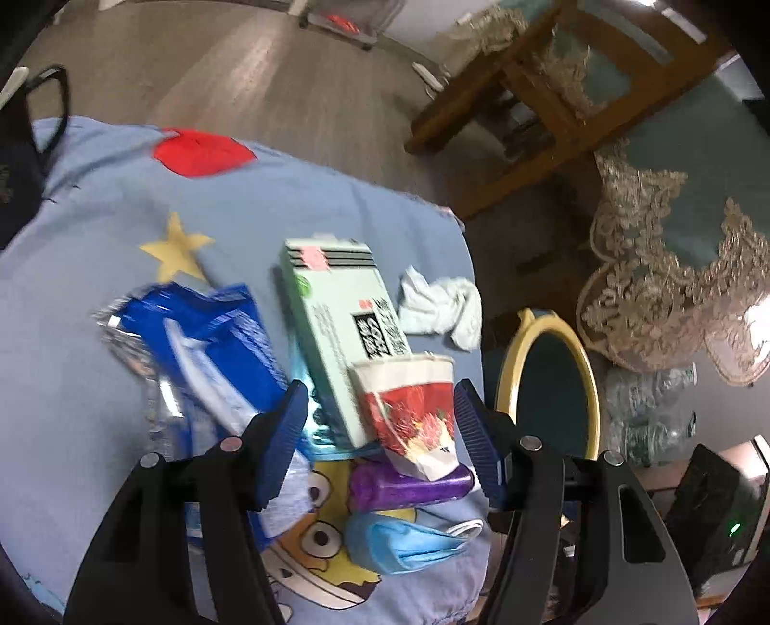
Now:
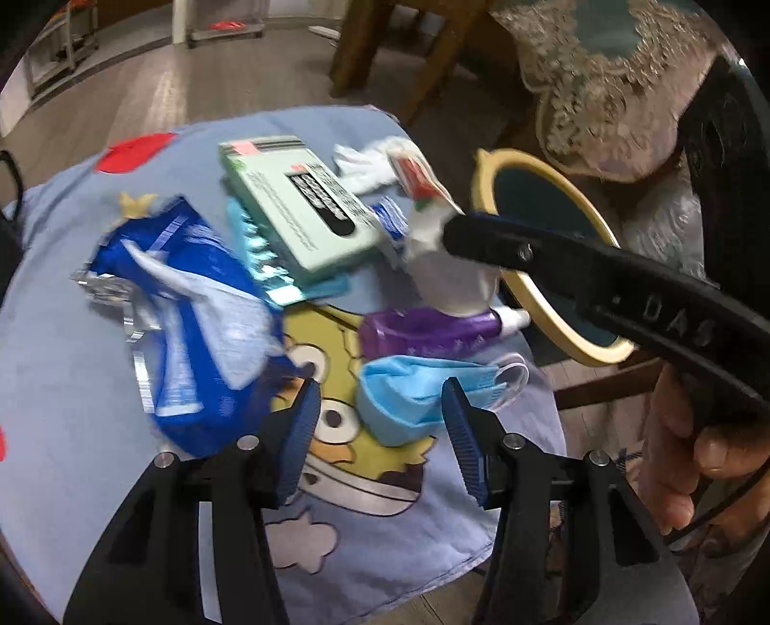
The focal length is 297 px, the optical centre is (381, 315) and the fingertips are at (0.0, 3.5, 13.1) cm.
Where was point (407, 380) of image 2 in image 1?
[398, 536]
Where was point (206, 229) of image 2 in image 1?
[258, 329]
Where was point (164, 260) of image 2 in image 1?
[204, 350]
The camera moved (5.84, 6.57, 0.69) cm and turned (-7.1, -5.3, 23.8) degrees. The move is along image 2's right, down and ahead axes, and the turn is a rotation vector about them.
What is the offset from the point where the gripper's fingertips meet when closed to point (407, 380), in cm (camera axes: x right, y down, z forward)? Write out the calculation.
Match in image 1: (398, 536)
Lens distortion: too large to triangulate
Estimated depth: about 13.5 cm
Right of the camera = (x - centre x) * depth / focal length = (407 - 381) * 13.5 / 297 = 1.2 cm
Down from the camera = (y - centre y) * depth / focal length = (380 - 315) * 13.5 / 297 = 3.0 cm
From the fingertips = (right, down, depth) - fingertips = (1.2, 3.0, 13.5) - (0.0, 3.5, 13.1) = (1.2, -0.5, 0.4) cm
Would the fingertips close on that exact spot? maybe
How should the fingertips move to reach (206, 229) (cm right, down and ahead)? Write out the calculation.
Match in image 1: (258, 329)
Lens distortion: too large to triangulate
Estimated depth: about 15.5 cm
Right of the camera: about -10.8 cm
Down from the camera: about -5.3 cm
From the fingertips = (right, down, depth) - fingertips = (-10.8, -5.3, 15.5) - (0.0, 3.5, 13.1) = (-10.8, -8.8, 2.4) cm
Would the fingertips close on that exact spot? no
